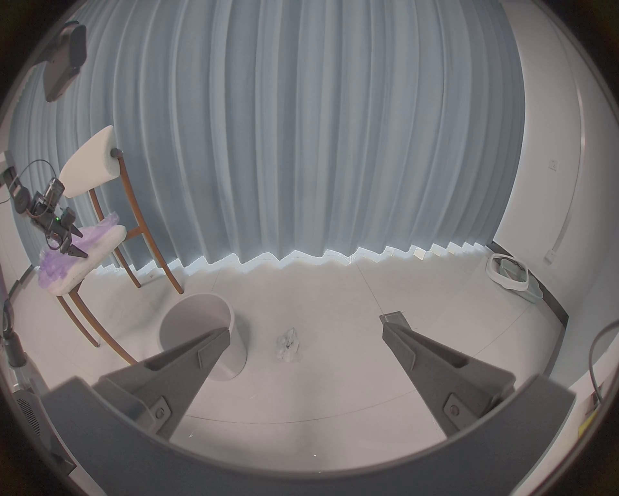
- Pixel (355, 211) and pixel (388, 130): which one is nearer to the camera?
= pixel (388, 130)
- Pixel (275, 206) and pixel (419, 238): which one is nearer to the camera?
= pixel (275, 206)
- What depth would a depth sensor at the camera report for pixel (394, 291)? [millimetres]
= 828
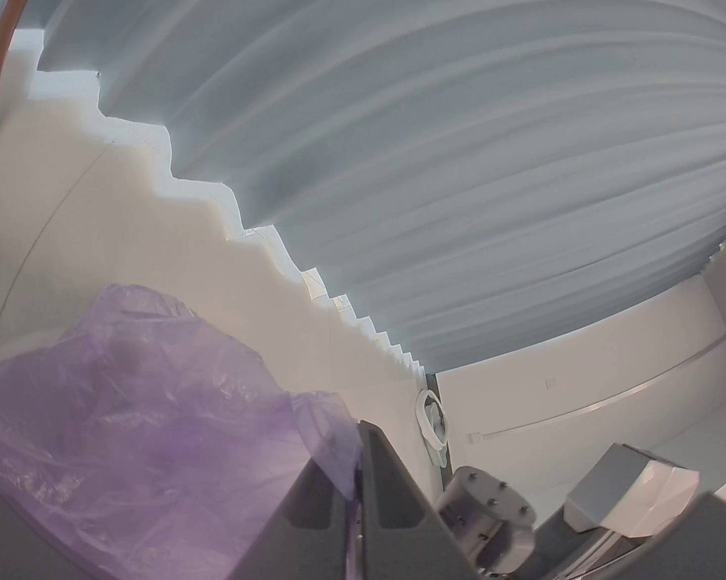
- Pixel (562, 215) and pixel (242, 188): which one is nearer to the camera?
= pixel (242, 188)
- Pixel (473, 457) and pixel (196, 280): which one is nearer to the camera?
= pixel (196, 280)
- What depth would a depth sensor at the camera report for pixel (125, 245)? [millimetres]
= 346
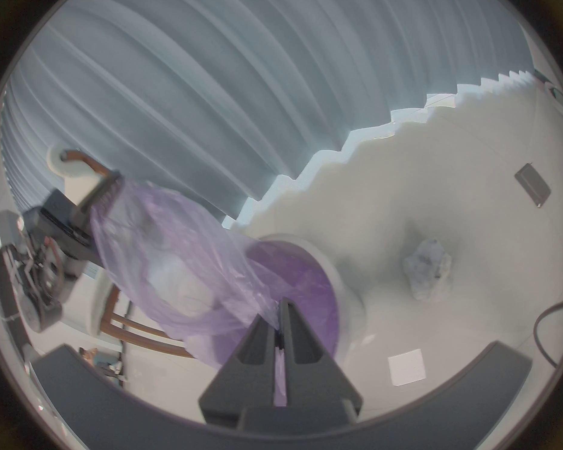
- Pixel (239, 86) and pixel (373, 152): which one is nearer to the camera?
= pixel (239, 86)
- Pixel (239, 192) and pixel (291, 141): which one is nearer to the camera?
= pixel (291, 141)
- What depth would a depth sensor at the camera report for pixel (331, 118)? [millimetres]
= 477
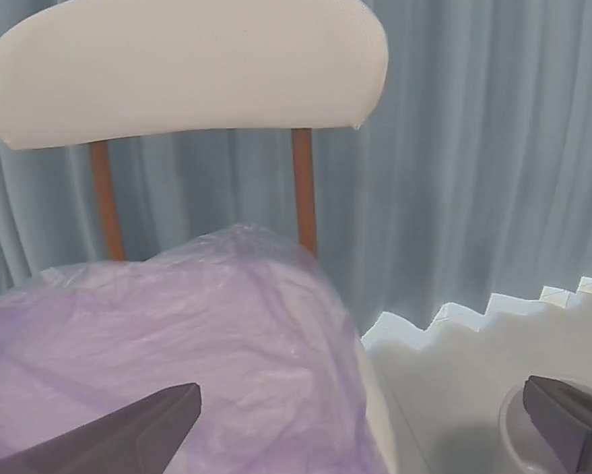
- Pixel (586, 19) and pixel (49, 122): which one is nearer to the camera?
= pixel (49, 122)
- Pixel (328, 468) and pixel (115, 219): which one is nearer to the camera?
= pixel (328, 468)
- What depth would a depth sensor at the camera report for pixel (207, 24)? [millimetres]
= 362
